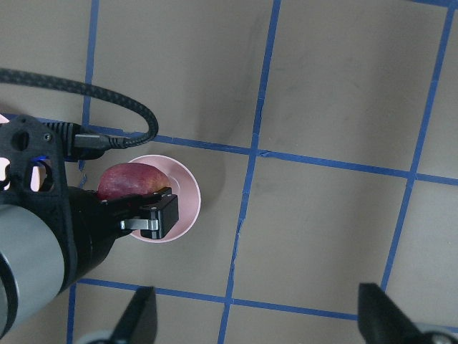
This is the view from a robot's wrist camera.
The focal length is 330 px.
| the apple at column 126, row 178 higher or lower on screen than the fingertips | higher |
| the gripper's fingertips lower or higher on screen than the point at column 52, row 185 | lower |
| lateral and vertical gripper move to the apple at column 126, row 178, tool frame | left: 12.1 cm, then up: 3.3 cm |
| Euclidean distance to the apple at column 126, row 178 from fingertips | 22.3 cm |
